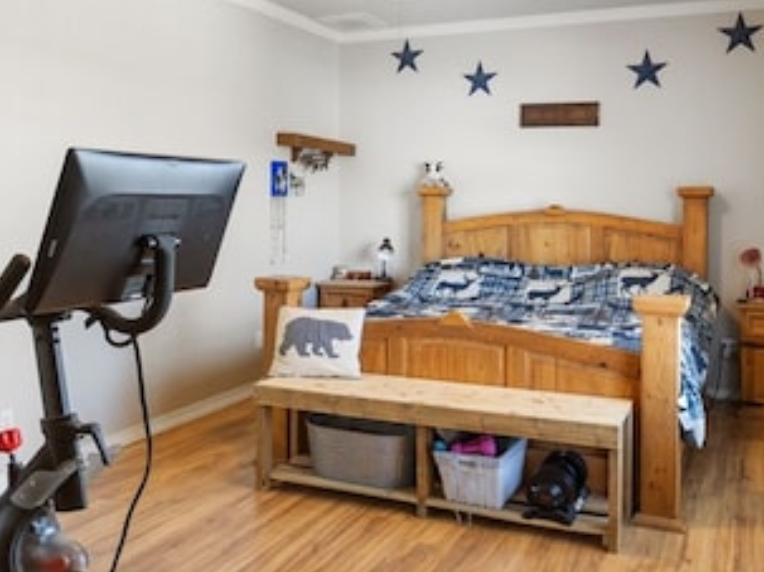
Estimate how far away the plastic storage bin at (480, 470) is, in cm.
311.5
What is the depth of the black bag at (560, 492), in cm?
303.1
